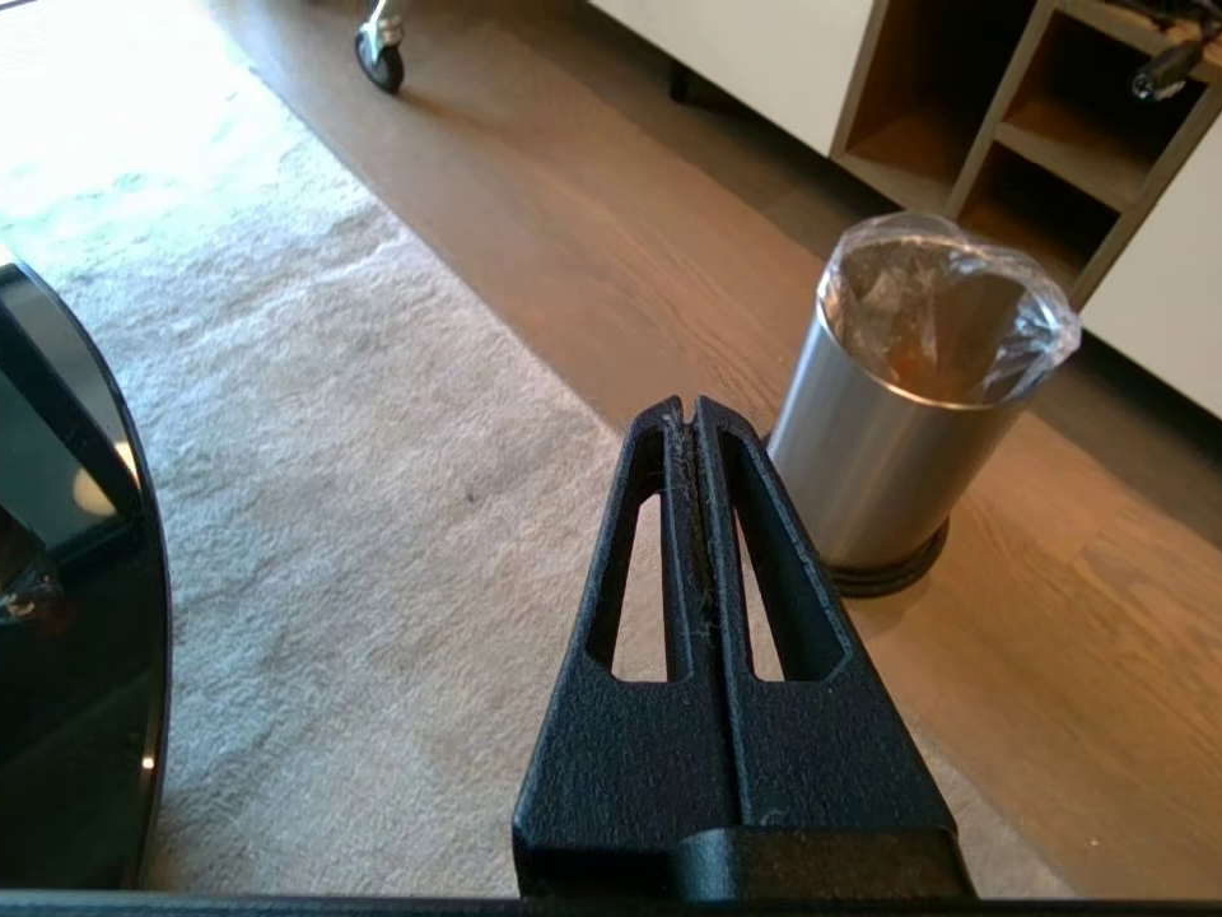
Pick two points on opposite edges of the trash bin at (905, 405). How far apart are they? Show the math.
Physical span ~ 17.8 cm
Edge pixels: (807, 340), (985, 458)
Span in the image = sqrt((985 - 807)**2 + (458 - 340)**2) = 214 px
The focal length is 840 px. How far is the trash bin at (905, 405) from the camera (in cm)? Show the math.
Distance = focal length * physical span / span in the image = 840 * 17.8 / 214 = 69.9 cm
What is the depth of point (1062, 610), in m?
0.870
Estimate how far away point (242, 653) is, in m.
0.810
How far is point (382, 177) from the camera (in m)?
1.213
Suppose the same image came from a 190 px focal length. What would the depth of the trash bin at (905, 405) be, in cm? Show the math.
Distance = focal length * physical span / span in the image = 190 * 17.8 / 214 = 15.8 cm
